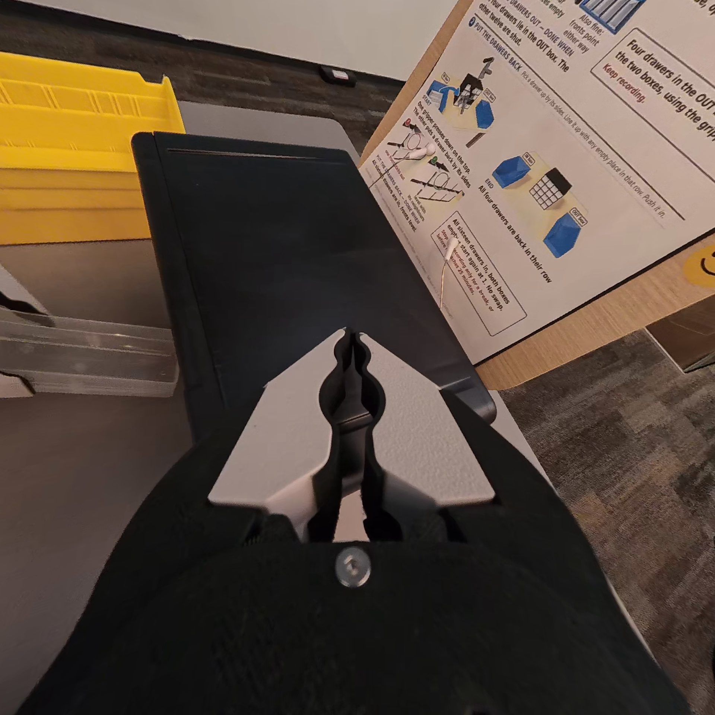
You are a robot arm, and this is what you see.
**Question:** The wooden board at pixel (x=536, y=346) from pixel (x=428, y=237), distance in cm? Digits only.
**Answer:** 15.3

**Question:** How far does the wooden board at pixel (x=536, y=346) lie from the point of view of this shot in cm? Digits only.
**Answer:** 25.0

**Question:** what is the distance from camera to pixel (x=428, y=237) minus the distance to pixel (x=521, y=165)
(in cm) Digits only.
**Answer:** 6.5

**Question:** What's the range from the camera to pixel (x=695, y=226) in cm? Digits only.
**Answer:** 18.2

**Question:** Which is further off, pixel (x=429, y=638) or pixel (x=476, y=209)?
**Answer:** pixel (x=476, y=209)

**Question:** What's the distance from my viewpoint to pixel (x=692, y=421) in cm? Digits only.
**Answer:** 172.0

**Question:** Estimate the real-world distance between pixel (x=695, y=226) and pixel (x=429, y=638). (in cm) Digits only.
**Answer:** 26.8

